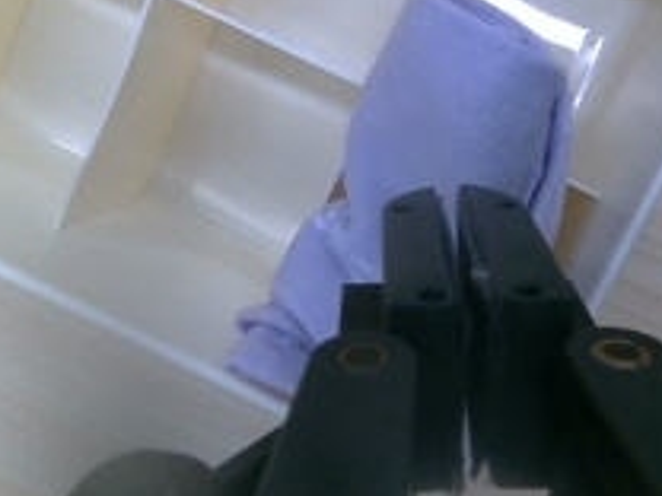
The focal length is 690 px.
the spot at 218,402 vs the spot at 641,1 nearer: the spot at 641,1
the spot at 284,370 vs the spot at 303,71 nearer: the spot at 284,370
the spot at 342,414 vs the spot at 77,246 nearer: the spot at 342,414
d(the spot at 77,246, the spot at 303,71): 8cm
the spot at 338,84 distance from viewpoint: 20cm
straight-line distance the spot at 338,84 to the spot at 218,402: 11cm
